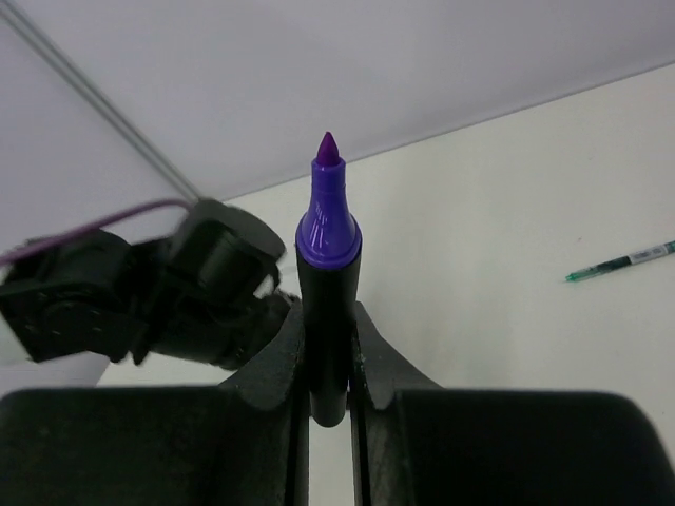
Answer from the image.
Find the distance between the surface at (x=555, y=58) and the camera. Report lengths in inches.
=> 23.2in
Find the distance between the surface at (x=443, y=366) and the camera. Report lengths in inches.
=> 16.9in
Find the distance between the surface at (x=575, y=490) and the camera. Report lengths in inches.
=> 1.2in
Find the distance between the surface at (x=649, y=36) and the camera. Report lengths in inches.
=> 21.2in
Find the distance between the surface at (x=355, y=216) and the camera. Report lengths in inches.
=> 26.8in
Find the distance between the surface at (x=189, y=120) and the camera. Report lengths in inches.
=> 34.4in
